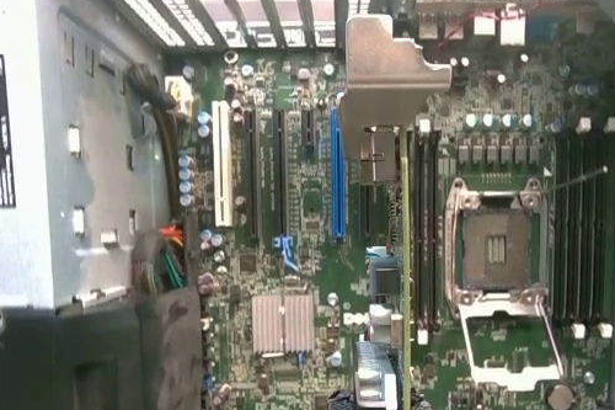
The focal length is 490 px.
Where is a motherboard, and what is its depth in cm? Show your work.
Position in the image: (299, 276)
Edge pixels: (192, 256), (614, 222)
Size in the image = √((614 - 192)² + (256 - 222)²) = 423 px
Actual size ≈ 31.0 cm
Distance = focal length · actual size / size in the image = 490 · 31.0 / 423 = 35.9 cm
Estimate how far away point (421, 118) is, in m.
0.35
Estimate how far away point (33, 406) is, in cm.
21.1
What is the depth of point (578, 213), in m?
0.36
